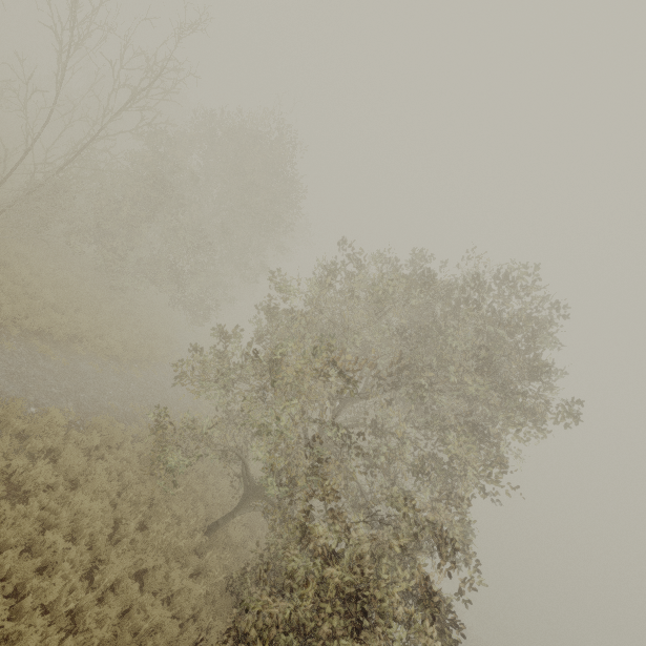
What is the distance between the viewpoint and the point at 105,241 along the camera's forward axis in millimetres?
16738

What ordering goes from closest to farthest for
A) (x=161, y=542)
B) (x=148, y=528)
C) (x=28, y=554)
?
(x=28, y=554) → (x=161, y=542) → (x=148, y=528)

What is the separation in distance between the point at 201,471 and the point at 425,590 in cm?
1048

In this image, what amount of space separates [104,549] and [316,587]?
206 inches

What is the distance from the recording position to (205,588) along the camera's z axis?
9065 millimetres

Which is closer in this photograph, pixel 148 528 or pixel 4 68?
pixel 148 528

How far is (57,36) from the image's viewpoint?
11253 mm

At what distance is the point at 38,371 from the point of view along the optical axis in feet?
34.2

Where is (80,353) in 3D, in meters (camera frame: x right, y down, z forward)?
(-9.25, 1.15, 12.99)

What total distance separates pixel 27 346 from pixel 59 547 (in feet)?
22.5

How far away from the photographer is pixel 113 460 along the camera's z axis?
32.6ft

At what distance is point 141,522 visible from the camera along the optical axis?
9653 mm

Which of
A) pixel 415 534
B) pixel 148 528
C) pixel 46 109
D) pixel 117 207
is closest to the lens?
pixel 415 534

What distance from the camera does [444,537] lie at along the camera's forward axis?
571 cm

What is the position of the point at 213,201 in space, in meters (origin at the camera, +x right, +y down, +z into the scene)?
(-7.12, -7.99, 22.02)

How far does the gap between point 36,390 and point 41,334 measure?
2.92 metres

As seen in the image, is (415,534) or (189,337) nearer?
(415,534)

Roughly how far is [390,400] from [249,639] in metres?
5.08

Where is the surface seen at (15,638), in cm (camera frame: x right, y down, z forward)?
(-479, 490, 535)

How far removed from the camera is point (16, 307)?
36.0ft

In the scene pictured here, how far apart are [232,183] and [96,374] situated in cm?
1311

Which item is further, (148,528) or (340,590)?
(148,528)
